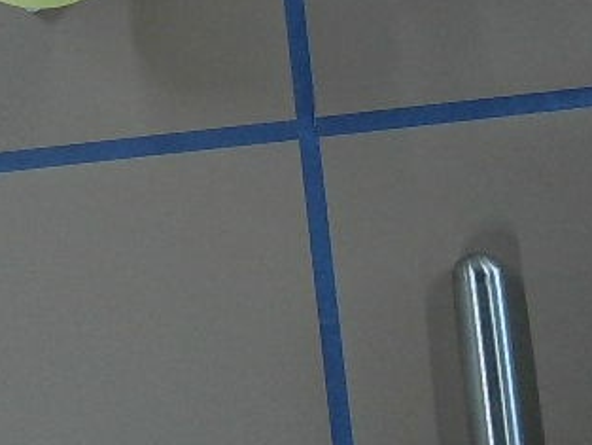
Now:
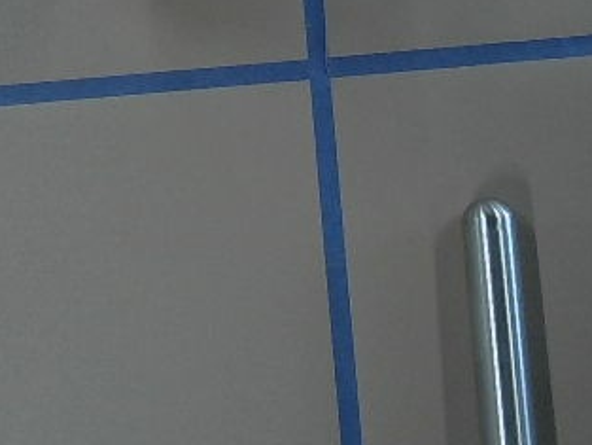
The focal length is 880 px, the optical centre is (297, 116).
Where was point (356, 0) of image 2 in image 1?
[342, 61]
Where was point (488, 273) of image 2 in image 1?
[478, 328]
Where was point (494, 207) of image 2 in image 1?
[482, 262]
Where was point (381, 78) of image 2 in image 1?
[368, 137]
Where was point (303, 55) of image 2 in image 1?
[292, 116]
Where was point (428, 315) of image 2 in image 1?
[421, 369]
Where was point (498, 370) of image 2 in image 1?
[490, 422]
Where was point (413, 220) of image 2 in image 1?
[403, 276]
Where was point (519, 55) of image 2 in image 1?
[503, 111]
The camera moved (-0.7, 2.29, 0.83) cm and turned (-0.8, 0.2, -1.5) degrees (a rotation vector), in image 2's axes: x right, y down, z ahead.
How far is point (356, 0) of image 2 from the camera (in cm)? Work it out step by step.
Match in image 1: (342, 61)
Lens distortion: small
With the camera's turn undone = (342, 61) rotated by (0.8, -0.2, 1.5) degrees = (341, 50)
Disparity in y = 50 - 0 = 50 px
Pixels from centre = 50 - 116 = -66 px
Depth = (focal length * move down - pixels from centre * move ahead) / disparity = (880 * 2.29 - (-66) * 0.83) / 50 = (2015.2 - (-54.78)) / 50 = 2069.98 / 50 = 41.4 cm
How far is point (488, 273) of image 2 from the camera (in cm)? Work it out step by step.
Match in image 1: (478, 328)
Lens distortion: small
With the camera's turn undone = (478, 328) rotated by (0.8, -0.2, 1.5) degrees = (469, 319)
Disparity in y = 319 - 273 = 46 px
Pixels from centre = 319 - 116 = 203 px
Depth = (focal length * move down - pixels from centre * move ahead) / disparity = (880 * 2.29 - 203 * 0.83) / 46 = (2015.2 - 168.49) / 46 = 1846.71 / 46 = 40.1 cm
